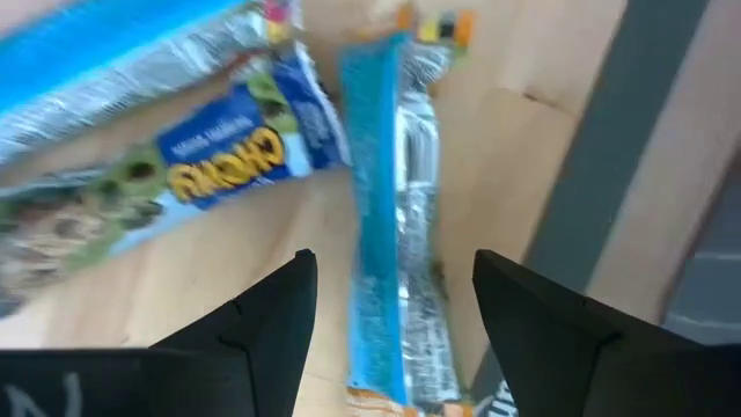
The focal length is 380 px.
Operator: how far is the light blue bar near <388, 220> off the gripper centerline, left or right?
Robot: 0.005 m to the left
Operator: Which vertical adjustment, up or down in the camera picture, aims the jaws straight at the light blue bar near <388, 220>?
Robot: up
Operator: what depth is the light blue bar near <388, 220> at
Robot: 0.103 m
